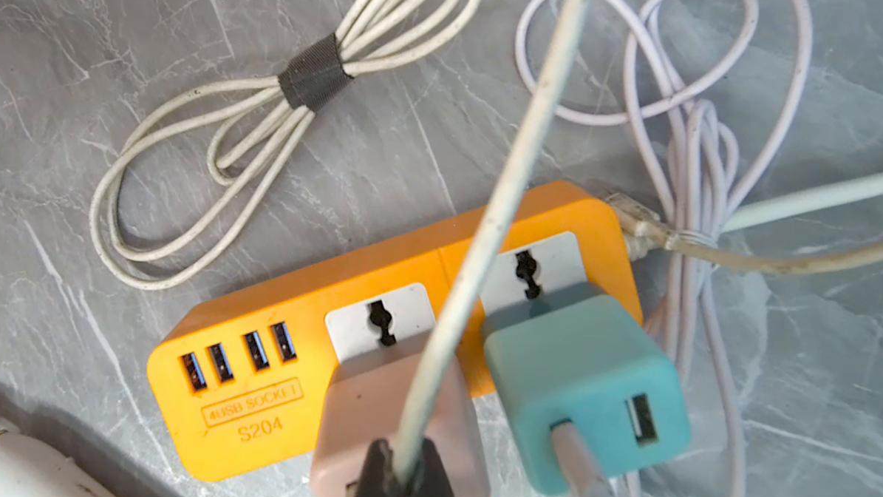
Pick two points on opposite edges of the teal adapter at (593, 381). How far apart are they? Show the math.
Physical size ≈ 4.0 cm
Edges: (505, 413), (665, 356)
Size in pixels = √((665 − 505)² + (413 − 356)²) = 170 px
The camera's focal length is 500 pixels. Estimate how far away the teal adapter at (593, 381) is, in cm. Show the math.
Distance = focal length × physical size ÷ size in pixels = 500 × 4.0 ÷ 170 = 11.8 cm
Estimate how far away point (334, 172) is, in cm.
21.1
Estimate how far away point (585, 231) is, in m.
0.157
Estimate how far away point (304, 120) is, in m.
0.213
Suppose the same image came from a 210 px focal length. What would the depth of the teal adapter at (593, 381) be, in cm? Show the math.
Distance = focal length × physical size ÷ size in pixels = 210 × 4.0 ÷ 170 = 4.9 cm
